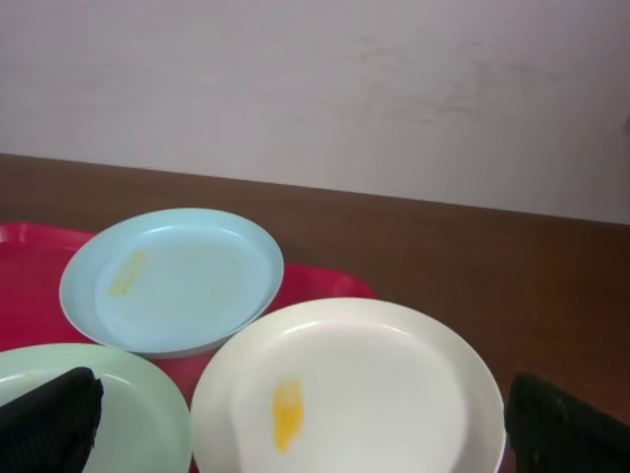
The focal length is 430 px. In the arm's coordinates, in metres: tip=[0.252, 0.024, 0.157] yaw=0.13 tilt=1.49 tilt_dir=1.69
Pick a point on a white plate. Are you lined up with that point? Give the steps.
White plate: pixel (352, 365)
Going straight down, the gripper lands: below the picture
Gap right in the picture ≈ 0.045 m
Gap up in the picture ≈ 0.152 m
Picture right, in the arm's axes = (cos(yaw), sin(yaw)) = (cos(0.13), sin(0.13)) = (0.992, 0.130)
Picture up, in the arm's axes = (-sin(yaw), cos(yaw)) = (-0.130, 0.992)
Move = gap right × picture right + gap up × picture up = 0.045 × (0.992, 0.130) + 0.152 × (-0.130, 0.992) = (0.025, 0.157) m
New position = tip + move = (0.252, 0.024) + (0.025, 0.157) = (0.277, 0.181) m
Length of the move = √(0.025² + 0.157²) = 0.159 m
Lined up (within 0.02 m)? 0.159 ≥ 0.02, so no
